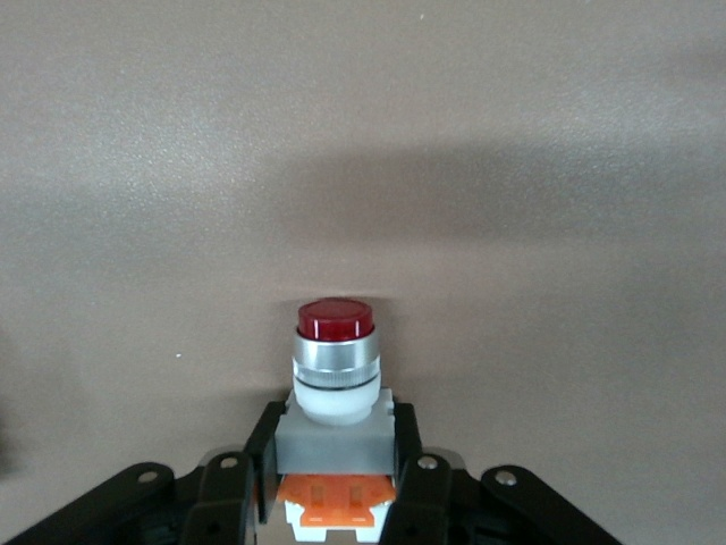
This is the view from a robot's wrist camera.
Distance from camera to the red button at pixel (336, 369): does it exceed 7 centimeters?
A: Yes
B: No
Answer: A
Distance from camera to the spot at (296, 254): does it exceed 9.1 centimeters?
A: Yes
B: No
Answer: A
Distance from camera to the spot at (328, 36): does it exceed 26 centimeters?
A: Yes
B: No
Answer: B
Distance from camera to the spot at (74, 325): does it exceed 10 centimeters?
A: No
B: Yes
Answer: B
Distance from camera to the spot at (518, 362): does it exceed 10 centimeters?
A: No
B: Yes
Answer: B
